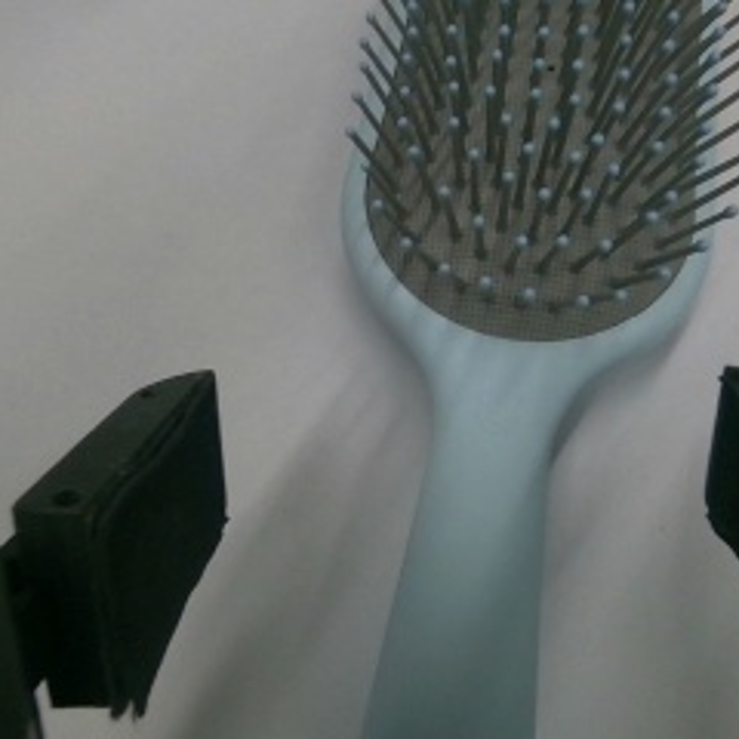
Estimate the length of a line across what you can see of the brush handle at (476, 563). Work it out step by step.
Actual size ≈ 2.1 cm
Endpoints: (406, 558), (541, 568)
Size in pixels = √((541 − 406)² + (568 − 558)²) = 135 px
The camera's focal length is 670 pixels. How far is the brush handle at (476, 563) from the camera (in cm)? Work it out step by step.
Distance from the camera = focal length × actual size ÷ size in pixels = 670 × 2.1 ÷ 135 = 10.4 cm
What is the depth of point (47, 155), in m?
0.153
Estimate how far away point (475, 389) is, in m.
0.113
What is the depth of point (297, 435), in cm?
13.0
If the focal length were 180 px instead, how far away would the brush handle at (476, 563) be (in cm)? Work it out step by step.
Distance from the camera = focal length × actual size ÷ size in pixels = 180 × 2.1 ÷ 135 = 2.8 cm
